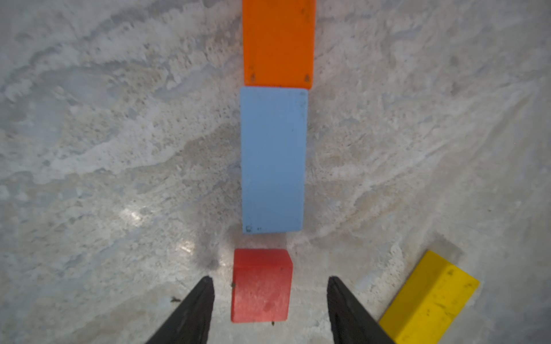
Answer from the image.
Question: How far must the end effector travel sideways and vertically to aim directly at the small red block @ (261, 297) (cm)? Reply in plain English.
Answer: For the TCP to aim directly at the small red block @ (261, 297), the required in-plane correction is 0.5 cm left and 0.8 cm down.

